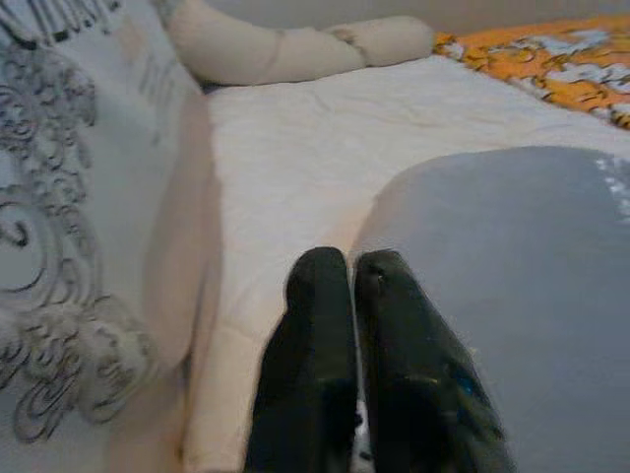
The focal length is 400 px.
The depth of pixel (383,253) is 9.2cm.
Relative to the camera, pixel (553,174) sits at a depth of 28.8cm.
In camera coordinates, pixel (184,233) has a depth of 46.0cm.
The depth of pixel (270,346) is 7.5cm.
Pixel (19,31) lies at roughly 25.1cm from the camera.
From where the picture was taken, pixel (53,203) is about 23.0cm away.
Pixel (60,189) lies at roughly 24.2cm from the camera.
